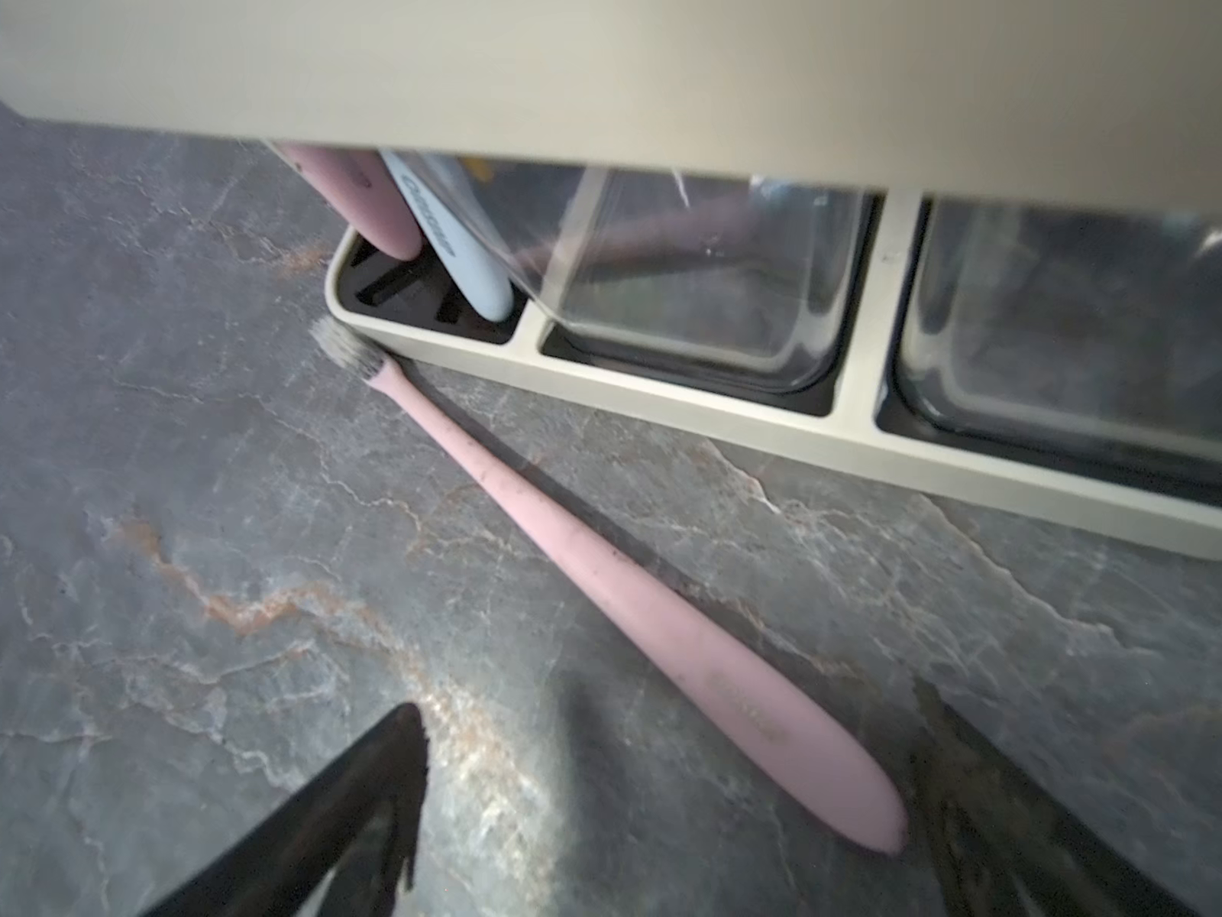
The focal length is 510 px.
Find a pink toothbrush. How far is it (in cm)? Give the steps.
Position in the image: (602, 571)
Opposite edges: (376, 371), (904, 839)
Apparent size = sqrt((904 - 376)**2 + (839 - 371)**2) = 706 px
Actual size ~ 16.7 cm
Distance = focal length * actual size / apparent size = 510 * 16.7 / 706 = 12.1 cm
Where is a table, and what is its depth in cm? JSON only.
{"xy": [166, 477], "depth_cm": 17.2}
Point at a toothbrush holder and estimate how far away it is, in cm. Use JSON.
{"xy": [723, 401], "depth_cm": 10.5}
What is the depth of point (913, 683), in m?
0.099
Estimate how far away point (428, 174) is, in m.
0.093
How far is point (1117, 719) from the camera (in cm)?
9.0
